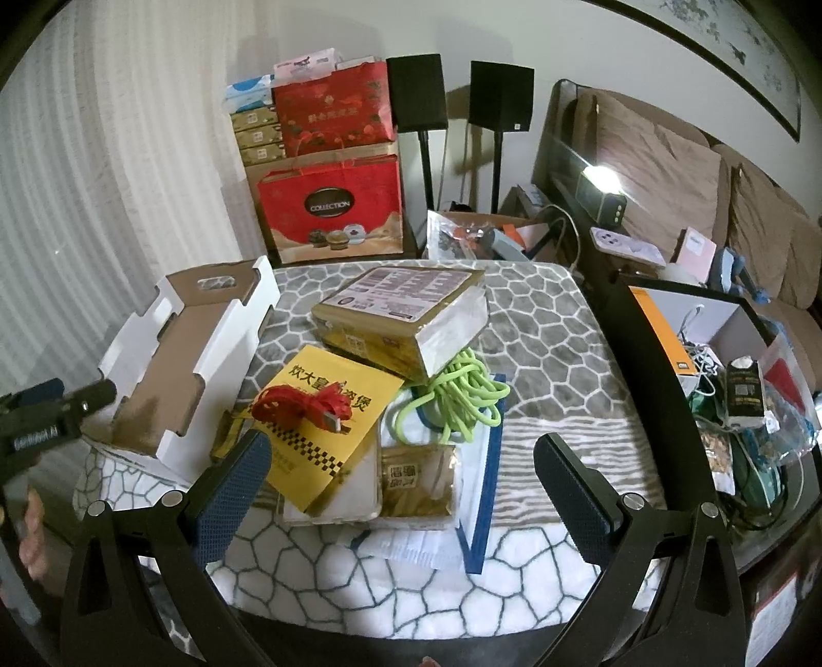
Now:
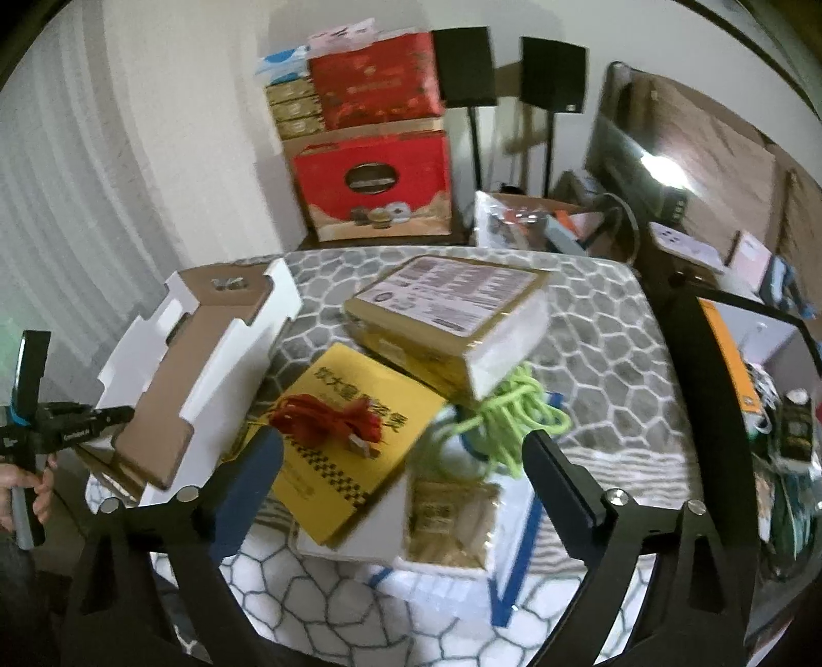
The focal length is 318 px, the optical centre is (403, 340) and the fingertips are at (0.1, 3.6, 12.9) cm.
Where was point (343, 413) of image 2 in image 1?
[317, 396]
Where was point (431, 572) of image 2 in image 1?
[404, 526]
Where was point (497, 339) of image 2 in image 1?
[441, 324]
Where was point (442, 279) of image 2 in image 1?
[394, 284]
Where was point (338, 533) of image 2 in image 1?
[319, 500]
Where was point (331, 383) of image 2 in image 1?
[304, 377]
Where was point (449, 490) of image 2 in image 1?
[412, 453]
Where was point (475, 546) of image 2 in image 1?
[440, 495]
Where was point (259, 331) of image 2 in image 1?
[250, 318]
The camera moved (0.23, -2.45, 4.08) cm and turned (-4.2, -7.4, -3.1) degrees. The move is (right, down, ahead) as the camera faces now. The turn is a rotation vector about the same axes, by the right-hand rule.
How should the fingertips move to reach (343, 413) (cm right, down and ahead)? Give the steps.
Same point in image 1: (317, 396)
Lens distortion: small
Corrected for the turn = (317, 396) rotated by (4.2, 7.4, 3.1) degrees = (358, 368)
Parallax in y = 368 - 413 = -45 px
Pixels from centre = 368 - 340 = 28 px
Depth = (focal length * move down - pixels from centre * move ahead) / parallax = (318 * (-2.45) - 28 * 4.08) / (-45) = (-779.1 - 114.24) / (-45) = -893.34 / (-45) = 19.9 cm
Right of the camera: about -3.9 cm
Down from the camera: about 4.7 cm
From the fingertips = (right, down, depth) - fingertips = (-3.9, 4.7, 19.9) - (0.1, 3.6, 12.9) = (-4.0, 1.1, 7.0) cm
If I closed now, would that point be between the fingertips? no
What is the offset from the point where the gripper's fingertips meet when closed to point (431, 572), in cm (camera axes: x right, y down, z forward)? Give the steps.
Same point in image 1: (404, 526)
Lens distortion: too large to triangulate
Depth by eye: about 14.2 cm
Right of the camera: about 1.6 cm
Down from the camera: about 12.9 cm
From the fingertips = (right, down, depth) - fingertips = (1.6, 12.9, 14.2) - (0.1, 3.6, 12.9) = (1.5, 9.3, 1.3) cm
If I closed now, would that point be between the fingertips? no
